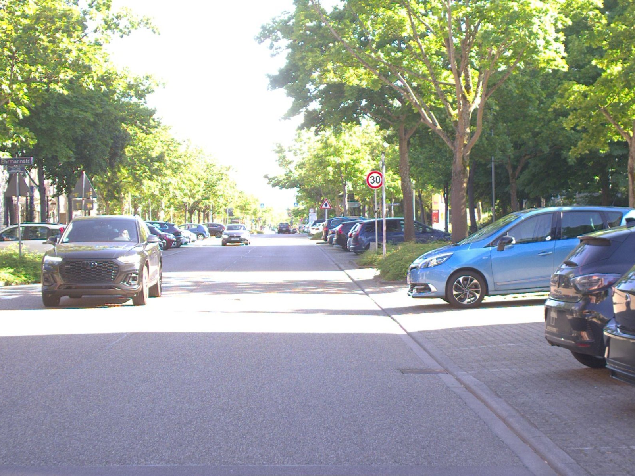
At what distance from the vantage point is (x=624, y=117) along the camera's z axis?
3481 cm

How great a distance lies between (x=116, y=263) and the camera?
24.5 metres

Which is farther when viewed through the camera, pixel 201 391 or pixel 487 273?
pixel 487 273

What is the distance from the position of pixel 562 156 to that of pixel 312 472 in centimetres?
4857

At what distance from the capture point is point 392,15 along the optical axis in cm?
3962

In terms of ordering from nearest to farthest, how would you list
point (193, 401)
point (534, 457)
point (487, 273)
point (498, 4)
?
point (534, 457)
point (193, 401)
point (487, 273)
point (498, 4)

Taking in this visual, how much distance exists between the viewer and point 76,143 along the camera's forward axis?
47.3 m

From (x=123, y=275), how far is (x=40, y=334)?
576cm

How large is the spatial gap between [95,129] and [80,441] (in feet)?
128

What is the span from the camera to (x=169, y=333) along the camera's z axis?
1865cm

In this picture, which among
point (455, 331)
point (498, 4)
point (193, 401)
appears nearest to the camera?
point (193, 401)

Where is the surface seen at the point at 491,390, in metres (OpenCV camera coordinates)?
(1.57, 1.37, 12.24)

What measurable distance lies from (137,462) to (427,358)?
24.7 feet

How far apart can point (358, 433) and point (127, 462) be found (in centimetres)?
199

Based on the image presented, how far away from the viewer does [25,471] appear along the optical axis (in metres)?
8.42

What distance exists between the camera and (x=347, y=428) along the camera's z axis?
33.6ft

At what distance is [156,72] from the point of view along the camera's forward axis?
1605 inches

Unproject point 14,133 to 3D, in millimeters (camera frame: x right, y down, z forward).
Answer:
(-9468, -3258, 42444)

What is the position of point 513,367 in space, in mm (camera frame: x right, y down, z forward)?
(2055, 1352, 14283)

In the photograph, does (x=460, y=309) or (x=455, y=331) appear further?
(x=460, y=309)

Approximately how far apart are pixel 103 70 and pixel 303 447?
90.5 feet

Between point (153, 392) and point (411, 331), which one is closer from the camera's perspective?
point (153, 392)

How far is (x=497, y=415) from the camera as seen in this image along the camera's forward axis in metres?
11.0
